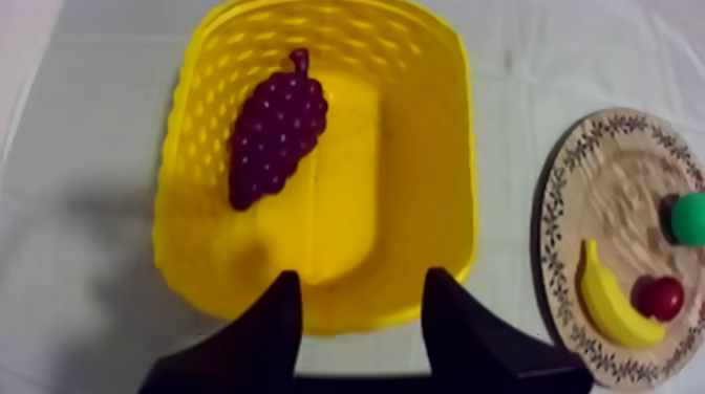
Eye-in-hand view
**Checking: how far is the spot at (x=550, y=341) from my camera right now? (in inches)**
13.4 inches.

**Not the pixel distance, the real one: how far is the spot at (x=687, y=348) from the spot at (x=673, y=331)? (in inches)**
1.6 inches.

**Estimate how far from the lens the spot at (x=687, y=348) is. (in inches)**
13.5 inches.

**Which has the lower depth value, the spot at (x=303, y=115) or the spot at (x=621, y=84)?**
The spot at (x=303, y=115).

**Let me know whether the spot at (x=102, y=257) is farther from the camera than 6 inches. Yes or no?**
Yes.

**Looking at this photo, what's the depth of the spot at (x=673, y=331)? (in inches)**
13.7 inches.

**Tell me how far it is between the spot at (x=303, y=115) and the spot at (x=621, y=84). (in inches)**
15.7 inches.

**distance camera the spot at (x=529, y=238)
(in inches)**
14.1 inches.

